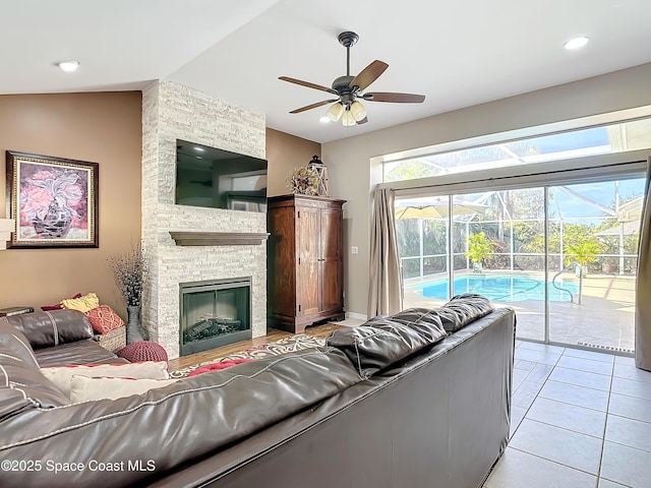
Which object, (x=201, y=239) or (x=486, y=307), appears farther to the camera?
(x=201, y=239)

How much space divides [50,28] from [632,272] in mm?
5794

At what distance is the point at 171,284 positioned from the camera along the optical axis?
3.89 m

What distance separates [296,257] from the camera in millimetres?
5074

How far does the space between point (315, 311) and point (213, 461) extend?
4711 mm

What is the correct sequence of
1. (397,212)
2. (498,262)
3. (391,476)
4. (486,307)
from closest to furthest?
(391,476) < (486,307) < (498,262) < (397,212)

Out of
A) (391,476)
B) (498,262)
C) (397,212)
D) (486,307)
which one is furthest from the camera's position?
(397,212)

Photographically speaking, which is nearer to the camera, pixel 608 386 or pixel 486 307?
pixel 486 307

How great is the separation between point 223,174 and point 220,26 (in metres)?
1.79

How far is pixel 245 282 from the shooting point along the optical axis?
15.4 ft

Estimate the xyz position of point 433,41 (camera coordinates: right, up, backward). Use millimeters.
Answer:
(959, 1797, -3107)

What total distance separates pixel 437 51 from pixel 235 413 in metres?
3.54

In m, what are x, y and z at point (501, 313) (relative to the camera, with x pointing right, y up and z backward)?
(1.04, -0.41, -2.06)

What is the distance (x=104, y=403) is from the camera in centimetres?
73

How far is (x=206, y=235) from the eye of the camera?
404cm

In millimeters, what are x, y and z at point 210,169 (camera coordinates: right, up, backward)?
(-1363, 883, -4145)

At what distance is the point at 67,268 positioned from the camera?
3627 mm

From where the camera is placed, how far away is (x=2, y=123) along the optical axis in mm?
3258

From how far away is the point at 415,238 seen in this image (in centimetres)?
564

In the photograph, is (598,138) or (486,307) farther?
(598,138)

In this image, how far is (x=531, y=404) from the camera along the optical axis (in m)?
2.80

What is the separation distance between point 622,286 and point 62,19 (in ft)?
18.7

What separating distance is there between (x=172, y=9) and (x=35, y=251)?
8.72ft
